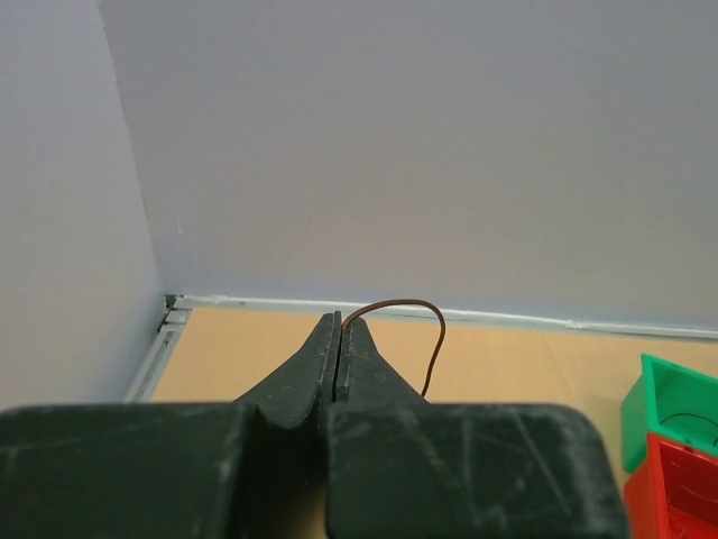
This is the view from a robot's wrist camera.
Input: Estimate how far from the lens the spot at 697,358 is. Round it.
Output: 63 centimetres.
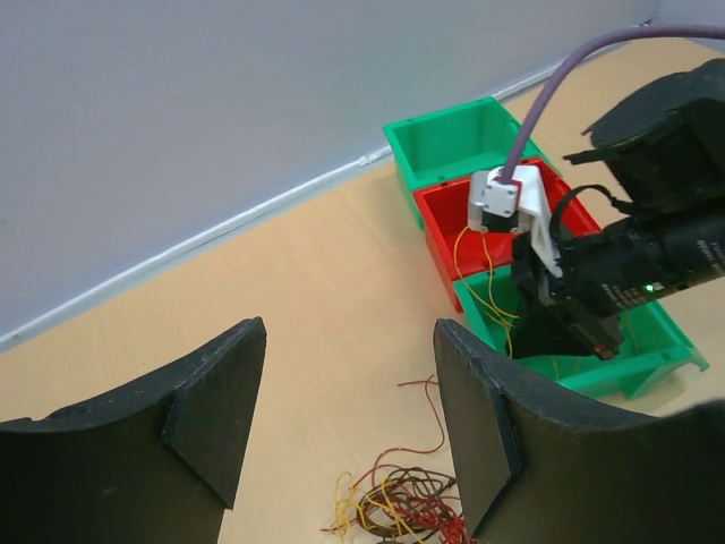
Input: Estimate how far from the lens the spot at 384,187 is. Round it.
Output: 58 centimetres.
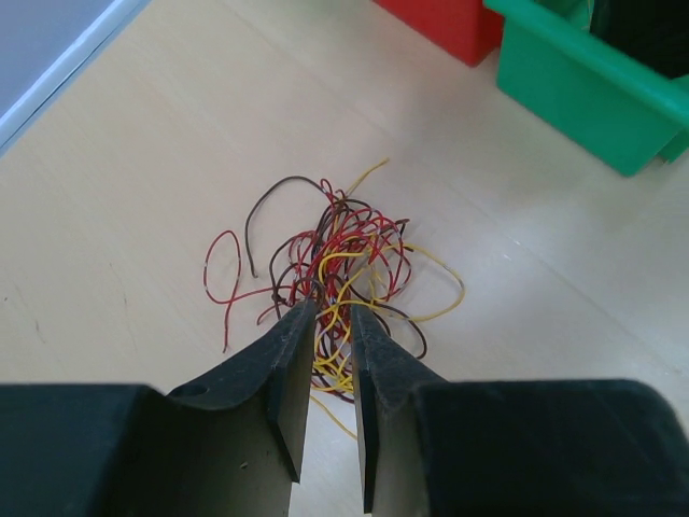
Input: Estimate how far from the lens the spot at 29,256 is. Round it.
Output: 34 centimetres.
